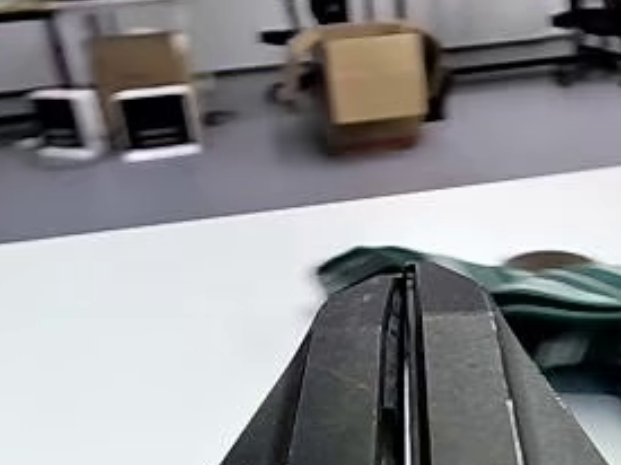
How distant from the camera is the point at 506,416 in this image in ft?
0.208

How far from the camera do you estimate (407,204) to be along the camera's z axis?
0.436 m

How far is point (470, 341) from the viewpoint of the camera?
7.2cm

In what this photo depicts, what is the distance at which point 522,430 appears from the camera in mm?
62

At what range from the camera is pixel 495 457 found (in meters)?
0.060

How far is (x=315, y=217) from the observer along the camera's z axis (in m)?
0.433
